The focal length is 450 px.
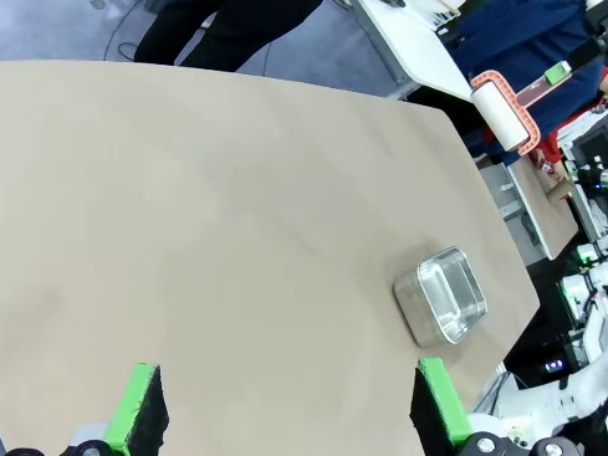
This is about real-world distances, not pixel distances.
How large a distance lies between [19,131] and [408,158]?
708 mm

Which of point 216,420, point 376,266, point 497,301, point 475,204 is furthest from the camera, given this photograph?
point 475,204

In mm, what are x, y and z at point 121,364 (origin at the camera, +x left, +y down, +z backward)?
(150, 112, -338)

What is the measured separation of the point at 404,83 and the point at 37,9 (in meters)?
1.412

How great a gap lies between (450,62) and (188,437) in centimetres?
166.6

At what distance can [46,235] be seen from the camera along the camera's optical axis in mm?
340

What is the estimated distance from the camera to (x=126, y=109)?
457 millimetres

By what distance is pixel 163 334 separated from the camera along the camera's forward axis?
377 mm

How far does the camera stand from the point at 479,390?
69.8cm

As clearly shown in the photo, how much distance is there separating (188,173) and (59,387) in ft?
0.875

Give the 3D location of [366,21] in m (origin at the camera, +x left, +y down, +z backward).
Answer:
(-0.191, -0.620, -1.253)

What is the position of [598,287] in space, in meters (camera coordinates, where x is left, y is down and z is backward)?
(-1.366, 0.258, -1.766)

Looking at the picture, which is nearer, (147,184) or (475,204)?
(147,184)

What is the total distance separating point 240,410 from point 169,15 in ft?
4.134

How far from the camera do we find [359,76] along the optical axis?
9.535 ft

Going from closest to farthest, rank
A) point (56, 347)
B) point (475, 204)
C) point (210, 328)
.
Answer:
point (56, 347)
point (210, 328)
point (475, 204)

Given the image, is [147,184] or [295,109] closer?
[147,184]

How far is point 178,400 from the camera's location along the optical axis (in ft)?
1.172

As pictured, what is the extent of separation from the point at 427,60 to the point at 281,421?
1300 millimetres

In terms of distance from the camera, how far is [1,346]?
27.6 cm

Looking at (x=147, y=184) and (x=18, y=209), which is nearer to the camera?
(x=18, y=209)

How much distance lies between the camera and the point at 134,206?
16.34 inches

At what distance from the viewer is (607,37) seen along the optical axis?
51.7 cm
